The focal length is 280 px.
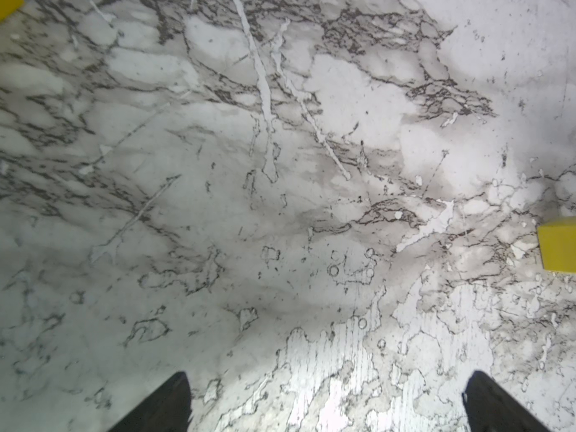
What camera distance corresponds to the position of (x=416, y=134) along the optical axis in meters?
0.16

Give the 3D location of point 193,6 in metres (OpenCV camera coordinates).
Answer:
(-0.041, -0.087, 0.137)

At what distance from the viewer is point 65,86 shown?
125 mm

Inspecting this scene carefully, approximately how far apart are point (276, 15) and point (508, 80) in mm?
157

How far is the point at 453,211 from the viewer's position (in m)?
0.16

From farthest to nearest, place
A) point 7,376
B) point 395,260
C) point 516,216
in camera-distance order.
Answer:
point 516,216, point 395,260, point 7,376

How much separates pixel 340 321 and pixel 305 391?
0.04 metres

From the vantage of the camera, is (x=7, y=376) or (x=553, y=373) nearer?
(x=7, y=376)

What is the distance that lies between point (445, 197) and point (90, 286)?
0.18 meters

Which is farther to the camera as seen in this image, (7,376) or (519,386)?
(519,386)

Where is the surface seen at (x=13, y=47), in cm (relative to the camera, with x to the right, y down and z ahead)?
(-10.0, -5.8, 12.3)

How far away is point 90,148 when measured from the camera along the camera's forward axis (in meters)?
0.12

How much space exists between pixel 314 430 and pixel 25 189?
0.504 ft

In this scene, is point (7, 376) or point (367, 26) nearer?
point (7, 376)

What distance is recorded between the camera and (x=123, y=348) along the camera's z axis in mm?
121

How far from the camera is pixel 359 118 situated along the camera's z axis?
0.15m

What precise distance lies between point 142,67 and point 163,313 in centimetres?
9.7

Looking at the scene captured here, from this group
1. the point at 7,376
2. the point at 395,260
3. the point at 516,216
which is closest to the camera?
the point at 7,376

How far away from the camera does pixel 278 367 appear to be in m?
0.13

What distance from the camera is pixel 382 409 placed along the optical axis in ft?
0.46

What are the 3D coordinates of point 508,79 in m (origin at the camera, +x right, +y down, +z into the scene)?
(0.150, -0.087, 0.176)

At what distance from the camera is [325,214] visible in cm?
14.3

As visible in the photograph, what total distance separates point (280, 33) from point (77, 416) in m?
0.18
